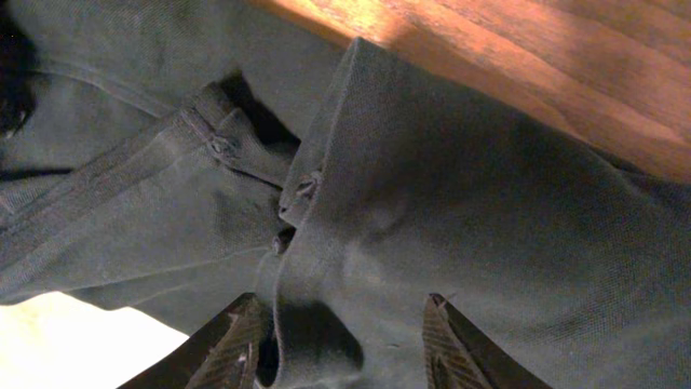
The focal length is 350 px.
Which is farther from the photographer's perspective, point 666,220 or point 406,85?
point 666,220

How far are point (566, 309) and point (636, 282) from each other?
0.03m

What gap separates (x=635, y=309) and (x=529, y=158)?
85mm

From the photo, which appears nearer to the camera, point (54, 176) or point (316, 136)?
point (316, 136)

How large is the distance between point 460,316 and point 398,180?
0.08 metres

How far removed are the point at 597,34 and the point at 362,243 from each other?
139 mm

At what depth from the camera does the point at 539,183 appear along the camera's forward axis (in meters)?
0.16

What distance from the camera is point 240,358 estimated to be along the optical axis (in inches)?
3.10

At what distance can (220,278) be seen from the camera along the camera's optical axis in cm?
19.0

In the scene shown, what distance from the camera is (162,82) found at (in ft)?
0.58

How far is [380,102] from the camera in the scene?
134mm

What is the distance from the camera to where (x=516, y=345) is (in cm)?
16.7

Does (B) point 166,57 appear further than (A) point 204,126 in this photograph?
Yes

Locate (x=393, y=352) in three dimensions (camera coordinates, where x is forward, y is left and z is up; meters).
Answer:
(0.185, -0.027, -0.085)

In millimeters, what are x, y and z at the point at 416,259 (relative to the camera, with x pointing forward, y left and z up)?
(154, -32, -29)

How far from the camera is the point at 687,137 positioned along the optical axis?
0.15 m

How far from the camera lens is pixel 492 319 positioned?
0.17 meters

